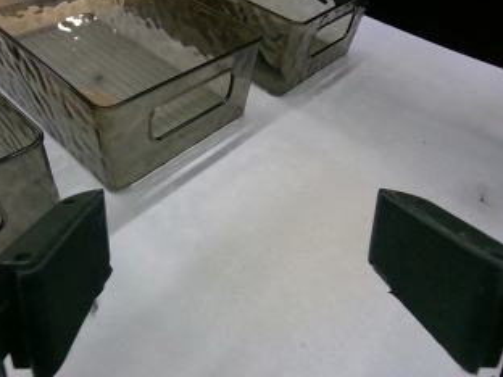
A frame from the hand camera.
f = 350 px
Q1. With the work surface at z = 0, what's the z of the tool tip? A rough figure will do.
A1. 11 cm.

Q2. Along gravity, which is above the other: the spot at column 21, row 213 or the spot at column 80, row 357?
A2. The spot at column 21, row 213.

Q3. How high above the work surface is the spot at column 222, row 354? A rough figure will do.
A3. 0 cm.

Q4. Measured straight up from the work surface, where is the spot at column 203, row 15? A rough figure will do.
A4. 7 cm.

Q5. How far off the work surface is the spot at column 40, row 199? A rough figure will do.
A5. 4 cm.

